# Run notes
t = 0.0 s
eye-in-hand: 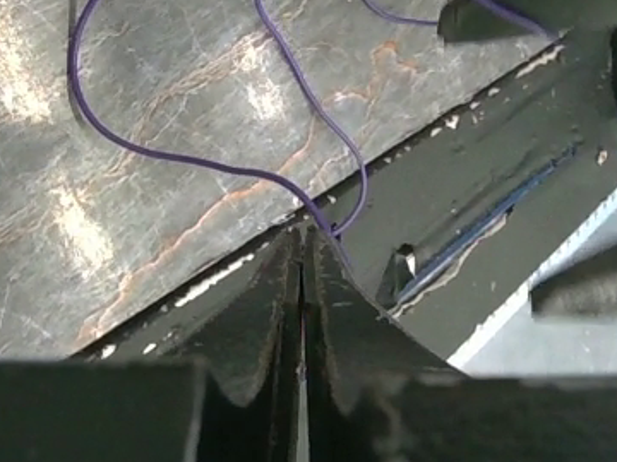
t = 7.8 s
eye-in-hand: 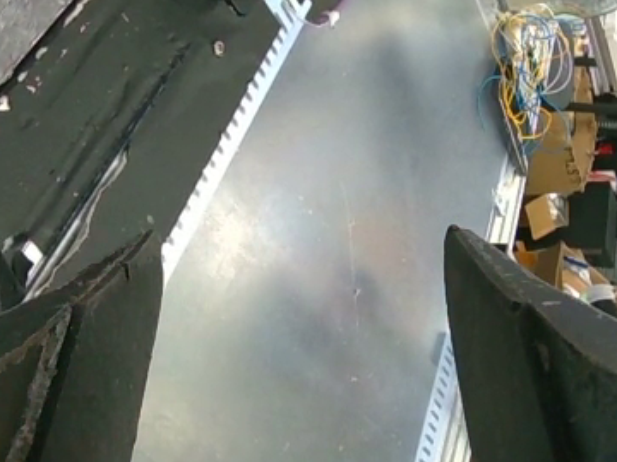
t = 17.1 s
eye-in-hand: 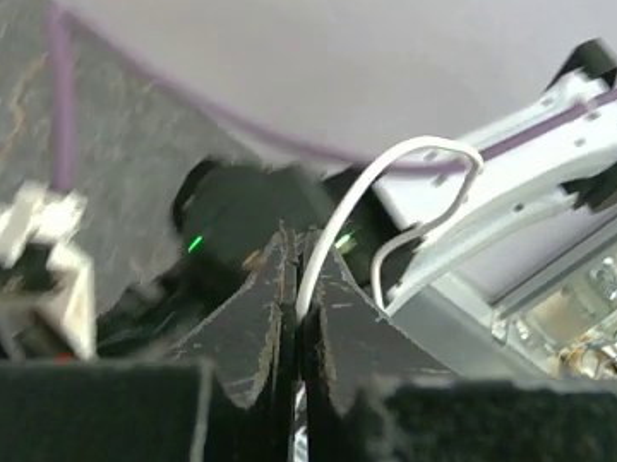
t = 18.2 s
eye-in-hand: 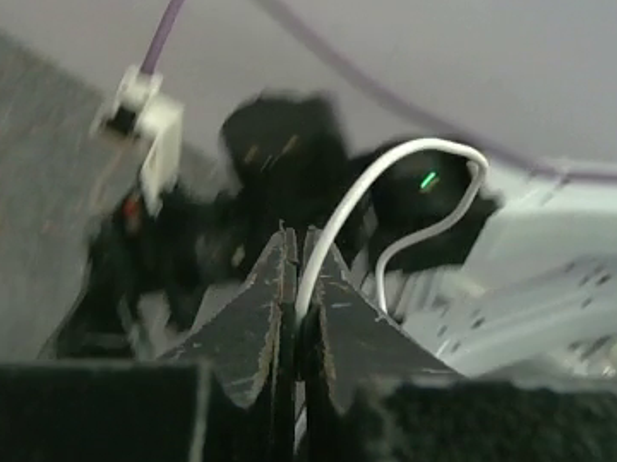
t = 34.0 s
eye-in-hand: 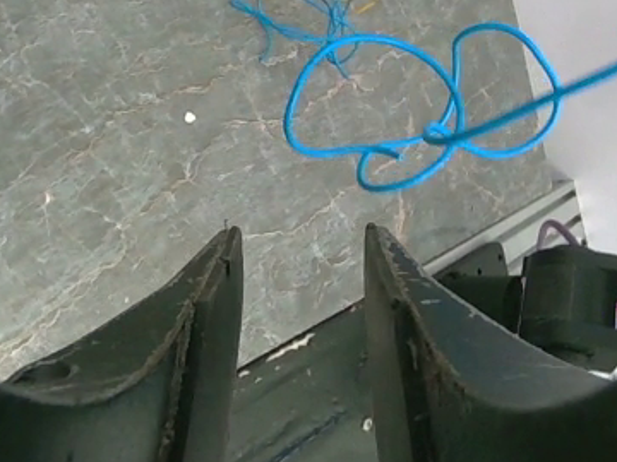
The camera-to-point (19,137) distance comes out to 314 millimetres.
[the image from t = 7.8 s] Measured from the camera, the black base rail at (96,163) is 320 millimetres away.
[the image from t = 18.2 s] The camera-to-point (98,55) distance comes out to 906 millimetres.
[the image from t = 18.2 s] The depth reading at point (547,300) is 539 millimetres.
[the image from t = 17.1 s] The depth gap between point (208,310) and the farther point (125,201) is 339 millimetres.
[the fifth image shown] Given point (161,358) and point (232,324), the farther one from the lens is point (232,324).
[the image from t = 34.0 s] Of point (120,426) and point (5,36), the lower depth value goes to point (120,426).
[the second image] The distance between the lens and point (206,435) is 385 millimetres.
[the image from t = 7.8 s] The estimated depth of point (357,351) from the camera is 520 millimetres.
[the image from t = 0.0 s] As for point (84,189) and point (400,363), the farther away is point (84,189).
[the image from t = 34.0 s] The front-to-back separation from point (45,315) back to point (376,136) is 192 millimetres.
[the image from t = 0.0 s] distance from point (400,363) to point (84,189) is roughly 131 millimetres
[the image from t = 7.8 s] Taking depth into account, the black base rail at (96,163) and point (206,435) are 165 millimetres apart.
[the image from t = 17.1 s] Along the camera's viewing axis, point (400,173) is 398 millimetres out.
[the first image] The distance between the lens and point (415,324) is 302 millimetres.
